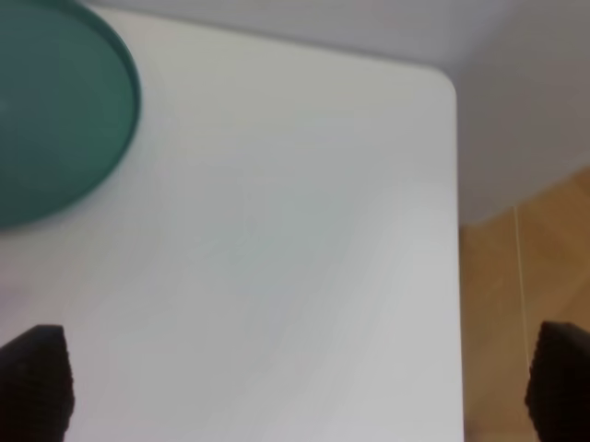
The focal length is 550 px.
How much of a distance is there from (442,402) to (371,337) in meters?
0.075

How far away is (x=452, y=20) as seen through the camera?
49.7 centimetres

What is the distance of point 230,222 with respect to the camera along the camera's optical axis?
462 millimetres

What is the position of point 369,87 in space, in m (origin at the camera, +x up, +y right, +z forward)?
(0.132, 0.073, 0.535)

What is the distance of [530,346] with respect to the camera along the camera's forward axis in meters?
1.257

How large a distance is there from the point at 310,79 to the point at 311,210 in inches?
5.24

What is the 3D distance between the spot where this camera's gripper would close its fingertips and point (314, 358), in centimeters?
32.6

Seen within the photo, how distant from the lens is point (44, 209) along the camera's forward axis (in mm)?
430

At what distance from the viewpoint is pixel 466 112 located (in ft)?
2.174

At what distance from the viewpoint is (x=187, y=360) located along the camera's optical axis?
41.8cm

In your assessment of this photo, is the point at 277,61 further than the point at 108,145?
Yes

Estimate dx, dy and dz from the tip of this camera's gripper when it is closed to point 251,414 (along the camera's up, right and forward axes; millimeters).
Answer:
(-110, -36, 294)

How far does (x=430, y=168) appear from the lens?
51.7 centimetres

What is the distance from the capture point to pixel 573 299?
4.312 feet

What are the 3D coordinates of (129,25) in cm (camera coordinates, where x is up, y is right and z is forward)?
(18.1, -14.8, 50.8)

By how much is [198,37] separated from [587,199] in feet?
4.033

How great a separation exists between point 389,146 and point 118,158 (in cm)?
24.1

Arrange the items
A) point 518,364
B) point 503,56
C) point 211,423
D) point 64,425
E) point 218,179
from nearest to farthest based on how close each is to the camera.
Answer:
point 64,425, point 211,423, point 218,179, point 503,56, point 518,364

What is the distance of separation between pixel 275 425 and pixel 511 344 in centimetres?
98.4

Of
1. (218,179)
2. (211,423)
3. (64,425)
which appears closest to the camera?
(64,425)

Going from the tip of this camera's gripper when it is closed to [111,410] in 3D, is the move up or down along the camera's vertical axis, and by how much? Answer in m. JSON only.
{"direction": "down", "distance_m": 0.101}

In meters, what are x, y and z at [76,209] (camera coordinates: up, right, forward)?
(0.012, -0.170, 0.441)

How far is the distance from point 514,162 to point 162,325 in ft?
2.013

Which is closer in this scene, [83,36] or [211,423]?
[211,423]

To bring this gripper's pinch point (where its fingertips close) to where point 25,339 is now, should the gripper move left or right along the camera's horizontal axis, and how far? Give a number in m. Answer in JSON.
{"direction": "left", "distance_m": 0.055}

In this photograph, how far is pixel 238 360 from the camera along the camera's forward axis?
0.425 metres
